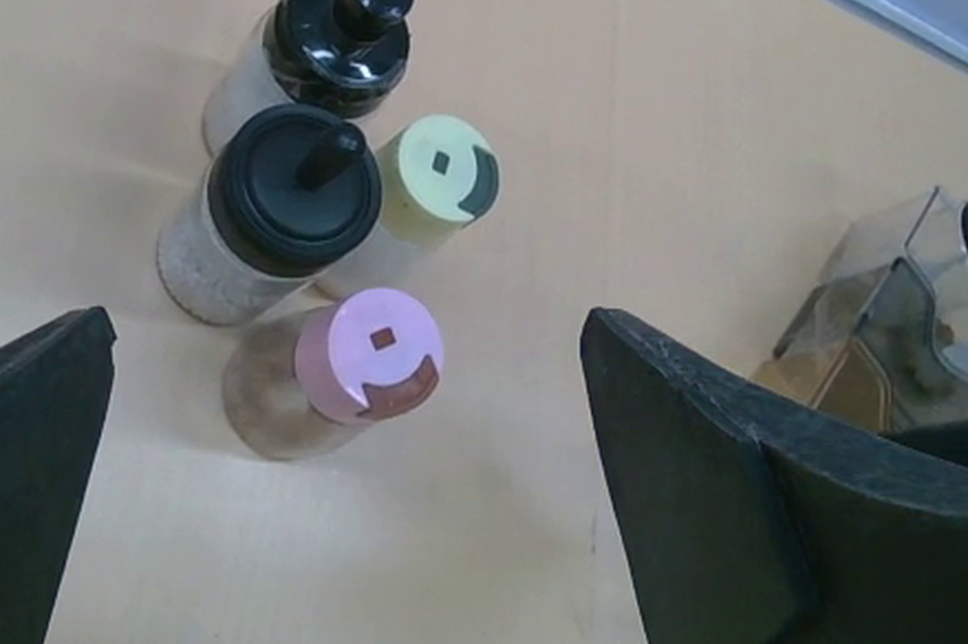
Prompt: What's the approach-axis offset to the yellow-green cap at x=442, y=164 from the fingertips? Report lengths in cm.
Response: Something like 15.7 cm.

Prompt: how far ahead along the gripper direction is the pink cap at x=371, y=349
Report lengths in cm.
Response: Something like 8.0 cm.

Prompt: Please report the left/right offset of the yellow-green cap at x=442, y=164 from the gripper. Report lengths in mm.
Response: Best guess: 31 mm right.

